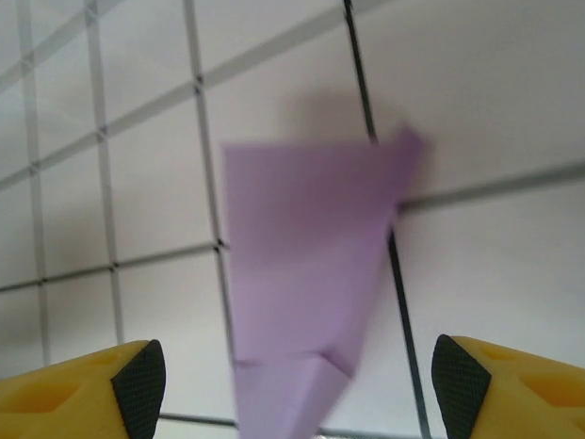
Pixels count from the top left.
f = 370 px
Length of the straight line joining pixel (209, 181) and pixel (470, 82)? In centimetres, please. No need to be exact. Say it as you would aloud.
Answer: fourteen centimetres
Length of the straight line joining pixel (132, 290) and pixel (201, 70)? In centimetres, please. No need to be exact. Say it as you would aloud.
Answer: fifteen centimetres
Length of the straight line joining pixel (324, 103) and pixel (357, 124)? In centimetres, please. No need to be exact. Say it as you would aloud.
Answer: two centimetres
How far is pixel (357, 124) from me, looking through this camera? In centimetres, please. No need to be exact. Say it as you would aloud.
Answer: eighteen centimetres
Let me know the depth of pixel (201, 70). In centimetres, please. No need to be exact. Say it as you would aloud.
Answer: twenty-three centimetres
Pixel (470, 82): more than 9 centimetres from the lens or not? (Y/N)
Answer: Y
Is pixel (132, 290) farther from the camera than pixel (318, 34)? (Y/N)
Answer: Y
